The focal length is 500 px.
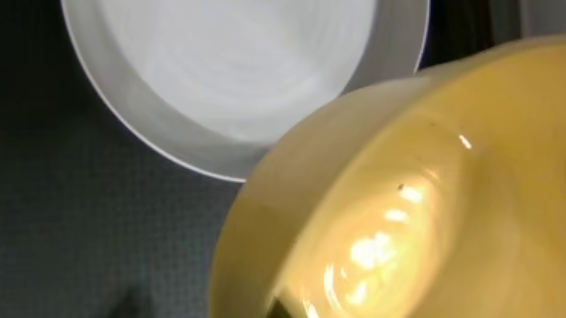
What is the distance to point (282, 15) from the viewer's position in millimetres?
254

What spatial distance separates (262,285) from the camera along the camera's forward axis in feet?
0.268

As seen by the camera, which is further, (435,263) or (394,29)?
(394,29)

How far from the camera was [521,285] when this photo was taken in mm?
148

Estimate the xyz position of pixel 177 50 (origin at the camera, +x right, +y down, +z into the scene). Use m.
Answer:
(-0.051, -0.051, 0.229)

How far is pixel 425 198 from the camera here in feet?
0.458

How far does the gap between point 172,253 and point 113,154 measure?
5.7cm

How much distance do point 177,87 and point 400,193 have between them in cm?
13.1

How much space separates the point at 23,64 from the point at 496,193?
18.4cm

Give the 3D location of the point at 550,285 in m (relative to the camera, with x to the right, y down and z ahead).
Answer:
(0.070, 0.033, 0.146)

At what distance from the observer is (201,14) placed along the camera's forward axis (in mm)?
233

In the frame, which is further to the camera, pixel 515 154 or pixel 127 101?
pixel 127 101

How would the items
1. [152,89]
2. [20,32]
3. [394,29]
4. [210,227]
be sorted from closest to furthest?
[20,32]
[152,89]
[210,227]
[394,29]

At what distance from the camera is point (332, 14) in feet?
0.876

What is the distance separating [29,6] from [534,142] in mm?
193

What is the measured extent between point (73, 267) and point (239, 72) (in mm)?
122

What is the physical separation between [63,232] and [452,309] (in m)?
0.158

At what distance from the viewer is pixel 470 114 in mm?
126

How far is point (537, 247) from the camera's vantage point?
0.479 ft

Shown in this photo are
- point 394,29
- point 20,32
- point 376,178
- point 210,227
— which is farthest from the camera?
point 394,29

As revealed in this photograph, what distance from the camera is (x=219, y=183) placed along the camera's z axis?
0.812 ft

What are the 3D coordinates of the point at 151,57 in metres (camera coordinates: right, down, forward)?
(-0.062, -0.048, 0.223)
